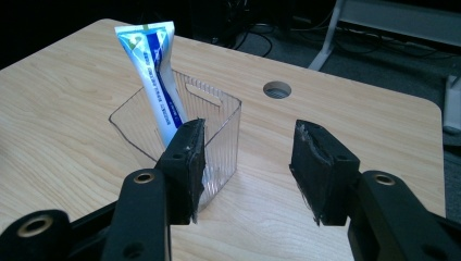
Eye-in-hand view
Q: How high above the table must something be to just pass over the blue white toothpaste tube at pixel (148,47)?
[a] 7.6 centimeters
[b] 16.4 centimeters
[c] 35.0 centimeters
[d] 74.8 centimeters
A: [b] 16.4 centimeters
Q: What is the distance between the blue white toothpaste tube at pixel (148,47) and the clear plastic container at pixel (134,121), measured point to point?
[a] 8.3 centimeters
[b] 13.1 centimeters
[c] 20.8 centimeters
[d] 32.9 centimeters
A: [a] 8.3 centimeters
